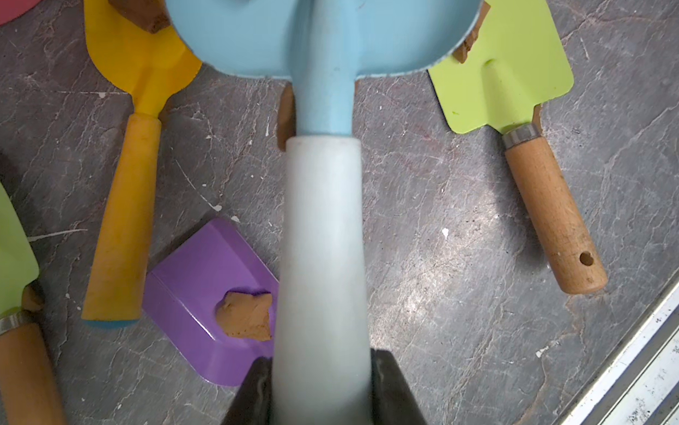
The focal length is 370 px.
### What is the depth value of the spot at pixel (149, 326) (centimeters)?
Approximately 22.4 centimeters.

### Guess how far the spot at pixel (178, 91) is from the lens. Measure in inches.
Approximately 8.0 inches.

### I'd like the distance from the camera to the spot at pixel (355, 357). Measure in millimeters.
Approximately 69 millimeters.

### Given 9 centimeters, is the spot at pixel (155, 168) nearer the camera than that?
No.

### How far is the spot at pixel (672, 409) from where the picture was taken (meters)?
Approximately 0.250 meters.

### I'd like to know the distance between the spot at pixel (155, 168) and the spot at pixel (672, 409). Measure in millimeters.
Approximately 338 millimeters.

